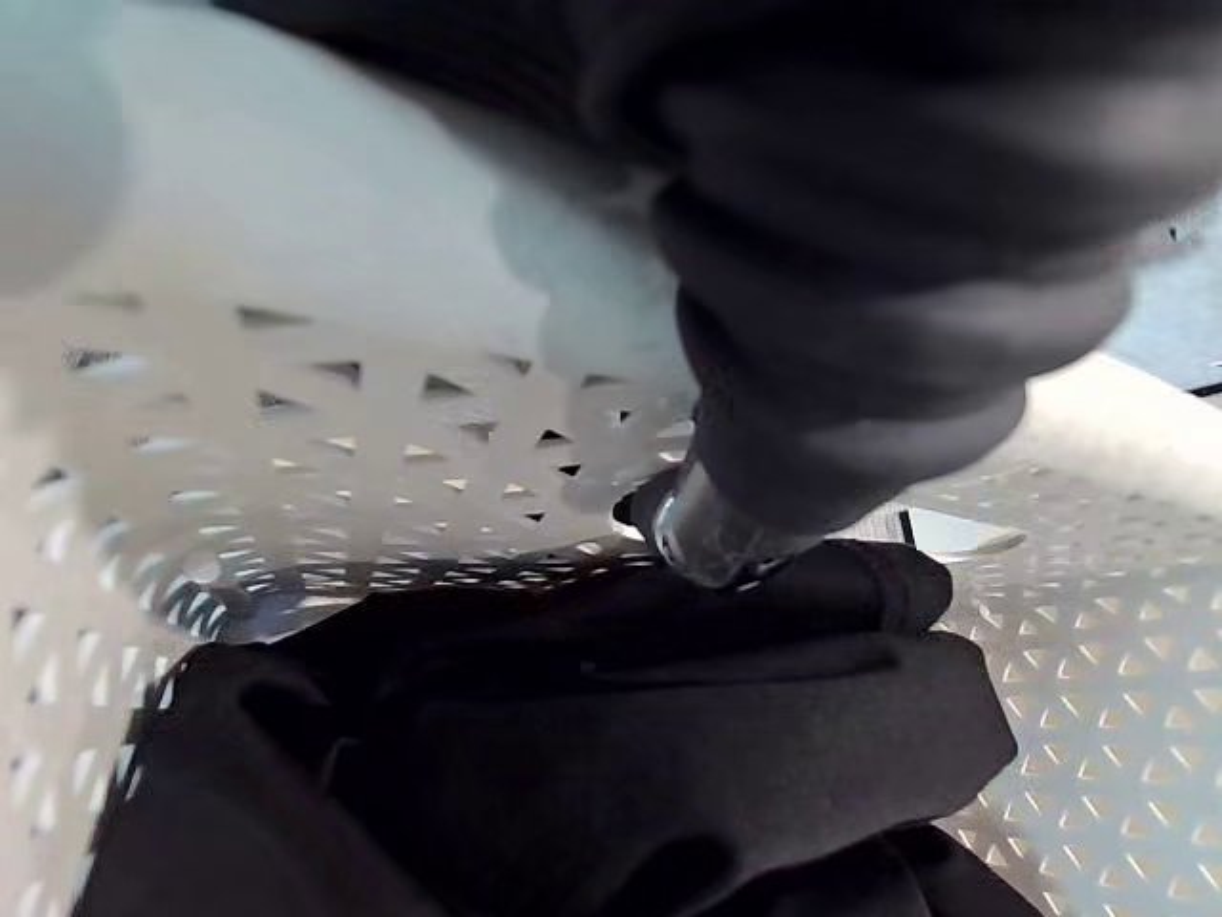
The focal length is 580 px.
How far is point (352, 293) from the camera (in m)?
0.07
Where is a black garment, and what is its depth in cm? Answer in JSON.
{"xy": [571, 765], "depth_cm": 12.0}
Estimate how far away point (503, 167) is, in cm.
6.0
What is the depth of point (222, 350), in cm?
7.7
